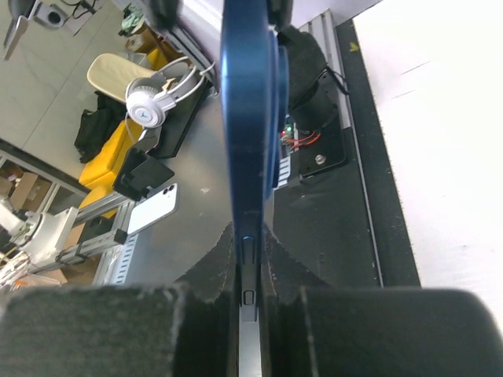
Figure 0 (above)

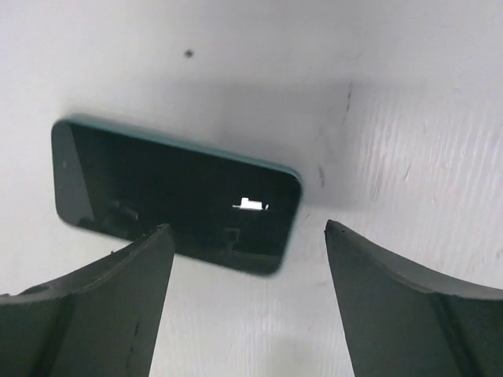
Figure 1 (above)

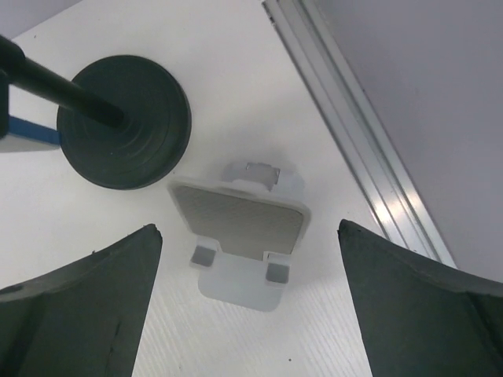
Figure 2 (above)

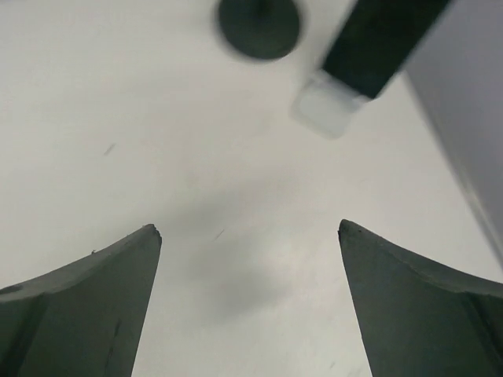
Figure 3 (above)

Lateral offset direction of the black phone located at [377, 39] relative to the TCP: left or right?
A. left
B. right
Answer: B.
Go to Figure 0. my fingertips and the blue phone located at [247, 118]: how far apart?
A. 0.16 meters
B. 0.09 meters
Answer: B.
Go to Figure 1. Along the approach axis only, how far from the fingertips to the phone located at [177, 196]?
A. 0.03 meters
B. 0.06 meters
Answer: A.
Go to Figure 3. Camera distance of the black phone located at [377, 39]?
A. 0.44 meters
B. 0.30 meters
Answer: B.
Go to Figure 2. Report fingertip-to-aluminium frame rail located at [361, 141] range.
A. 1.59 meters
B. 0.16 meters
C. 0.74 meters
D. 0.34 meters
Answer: B.
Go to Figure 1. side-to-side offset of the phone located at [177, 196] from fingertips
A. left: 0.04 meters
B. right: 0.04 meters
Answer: A.
